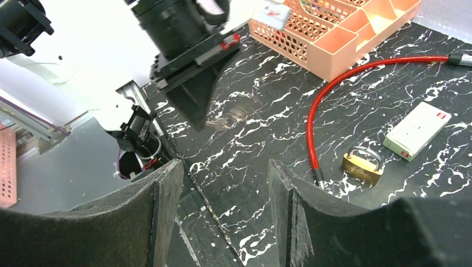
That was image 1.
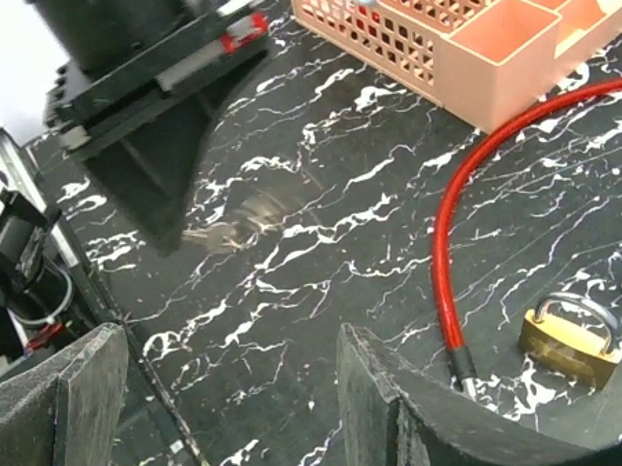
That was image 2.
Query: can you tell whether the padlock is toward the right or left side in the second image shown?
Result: right
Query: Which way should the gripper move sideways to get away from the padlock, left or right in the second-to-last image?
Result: left
